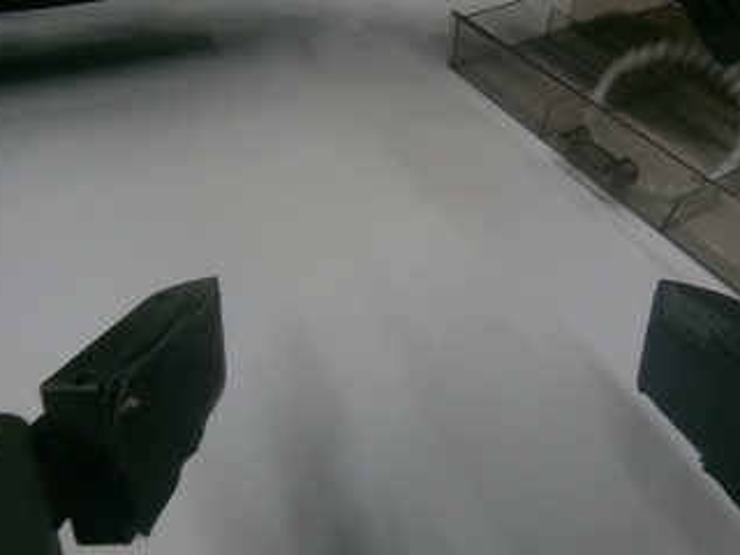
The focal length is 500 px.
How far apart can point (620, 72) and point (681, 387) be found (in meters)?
0.249

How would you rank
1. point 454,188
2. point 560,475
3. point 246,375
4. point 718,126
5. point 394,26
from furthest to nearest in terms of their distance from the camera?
1. point 394,26
2. point 718,126
3. point 454,188
4. point 246,375
5. point 560,475

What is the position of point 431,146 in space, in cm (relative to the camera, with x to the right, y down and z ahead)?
(2.8, -6.0, 23.1)

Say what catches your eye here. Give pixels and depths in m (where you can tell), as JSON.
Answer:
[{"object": "knob", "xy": [597, 163], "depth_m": 0.203}, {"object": "white coiled cable", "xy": [701, 109]}]

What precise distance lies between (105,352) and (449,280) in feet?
0.426

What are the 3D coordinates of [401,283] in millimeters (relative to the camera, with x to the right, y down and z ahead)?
(11, 2, 180)

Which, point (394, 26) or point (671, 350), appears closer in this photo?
point (671, 350)

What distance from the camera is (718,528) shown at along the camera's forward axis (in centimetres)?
12.6

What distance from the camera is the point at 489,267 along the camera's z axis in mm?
184

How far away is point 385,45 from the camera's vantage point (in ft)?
0.969

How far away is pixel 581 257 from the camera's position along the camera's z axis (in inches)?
7.31

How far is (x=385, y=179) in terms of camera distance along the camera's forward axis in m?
0.217

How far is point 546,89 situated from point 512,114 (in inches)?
1.18

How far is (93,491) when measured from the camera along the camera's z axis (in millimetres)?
64

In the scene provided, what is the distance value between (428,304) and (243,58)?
0.198 m

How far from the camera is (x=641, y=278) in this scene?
17.9 centimetres

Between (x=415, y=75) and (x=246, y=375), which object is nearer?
(x=246, y=375)

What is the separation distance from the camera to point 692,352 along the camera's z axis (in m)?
0.071
